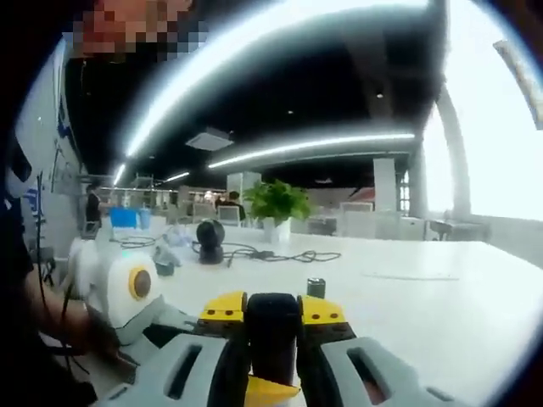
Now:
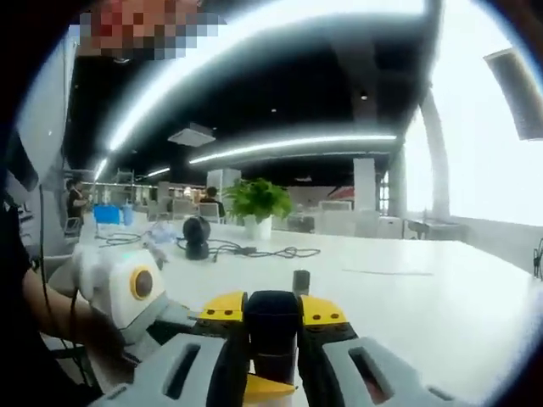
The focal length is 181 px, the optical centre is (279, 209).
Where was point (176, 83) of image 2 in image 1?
[190, 89]
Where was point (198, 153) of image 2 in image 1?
[216, 158]
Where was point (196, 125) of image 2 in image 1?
[213, 129]
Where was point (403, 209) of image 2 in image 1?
[424, 210]
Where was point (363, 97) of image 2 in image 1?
[379, 96]
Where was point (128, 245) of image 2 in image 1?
[141, 248]
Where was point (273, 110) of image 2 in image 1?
[290, 112]
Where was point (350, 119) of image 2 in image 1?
[367, 119]
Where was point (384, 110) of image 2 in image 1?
[400, 108]
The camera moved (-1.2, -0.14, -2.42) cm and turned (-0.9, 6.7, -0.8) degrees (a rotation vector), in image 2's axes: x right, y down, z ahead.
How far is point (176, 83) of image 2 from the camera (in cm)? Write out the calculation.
Same point in image 1: (190, 89)
Lens distortion: too large to triangulate
Depth ≈ 184.0 cm
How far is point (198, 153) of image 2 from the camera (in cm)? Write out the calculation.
Same point in image 1: (216, 158)
Lens distortion: too large to triangulate
Depth ≈ 449.4 cm
